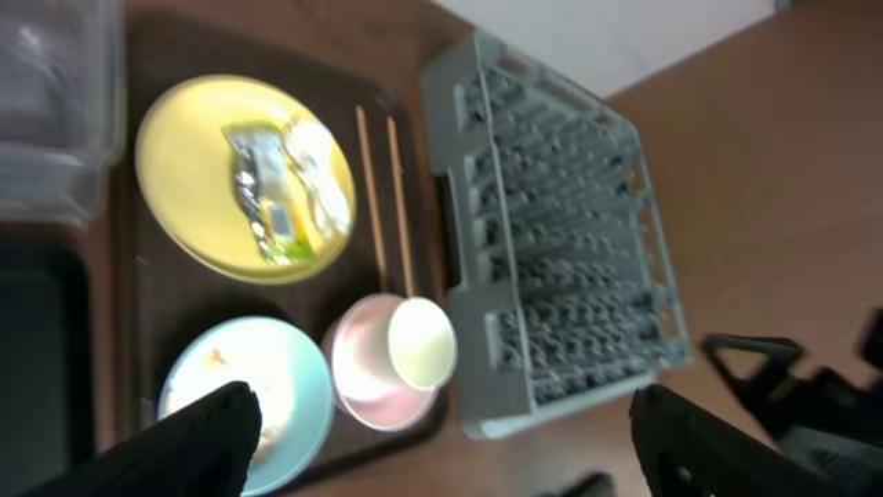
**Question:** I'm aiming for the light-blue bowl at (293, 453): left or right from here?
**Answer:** left

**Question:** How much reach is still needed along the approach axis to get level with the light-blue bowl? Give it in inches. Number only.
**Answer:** 6.4

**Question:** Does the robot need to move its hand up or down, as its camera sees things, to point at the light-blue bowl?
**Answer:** down

